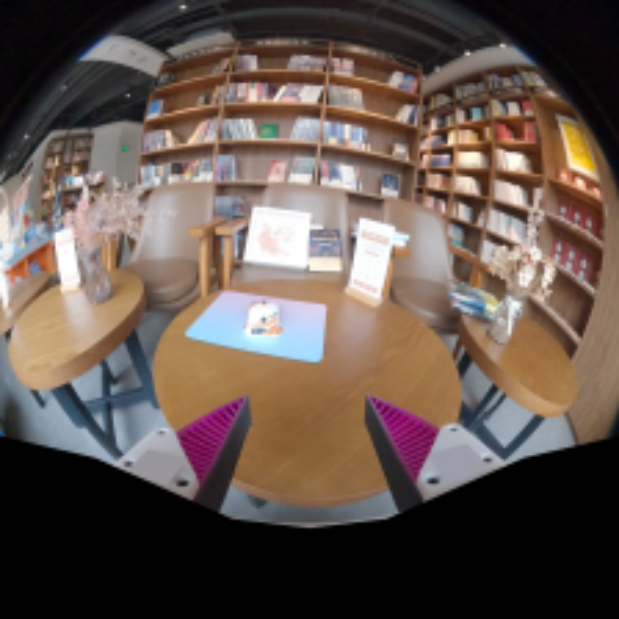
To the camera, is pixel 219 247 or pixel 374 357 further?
pixel 219 247

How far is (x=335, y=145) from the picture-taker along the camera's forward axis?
1.610 metres

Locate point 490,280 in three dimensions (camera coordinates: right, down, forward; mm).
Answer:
(2018, -312, 2127)

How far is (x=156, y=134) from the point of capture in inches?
54.85

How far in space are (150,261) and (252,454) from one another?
1.141 m

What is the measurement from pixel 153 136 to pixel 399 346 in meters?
2.508

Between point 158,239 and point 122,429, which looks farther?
point 158,239

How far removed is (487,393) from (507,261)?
0.360m

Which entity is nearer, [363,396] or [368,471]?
[368,471]

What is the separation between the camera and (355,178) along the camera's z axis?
1.787 metres

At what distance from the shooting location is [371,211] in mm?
2180

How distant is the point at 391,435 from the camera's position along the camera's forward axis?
103mm

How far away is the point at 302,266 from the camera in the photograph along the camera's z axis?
3.570 ft

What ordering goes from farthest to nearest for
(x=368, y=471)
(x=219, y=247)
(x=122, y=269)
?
(x=219, y=247)
(x=122, y=269)
(x=368, y=471)

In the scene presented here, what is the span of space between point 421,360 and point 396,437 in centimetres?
38.2

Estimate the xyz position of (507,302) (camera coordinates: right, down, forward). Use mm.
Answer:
(522, -15, 478)

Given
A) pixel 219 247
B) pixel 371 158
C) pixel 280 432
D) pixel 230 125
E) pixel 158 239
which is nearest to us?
pixel 280 432

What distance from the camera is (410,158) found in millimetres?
1739

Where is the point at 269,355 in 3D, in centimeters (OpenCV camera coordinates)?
(-6.9, 8.0, 40.7)

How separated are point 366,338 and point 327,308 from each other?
135 millimetres

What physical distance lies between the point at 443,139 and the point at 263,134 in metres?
2.652

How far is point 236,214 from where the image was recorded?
1917 mm

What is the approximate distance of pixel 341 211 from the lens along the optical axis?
1141mm
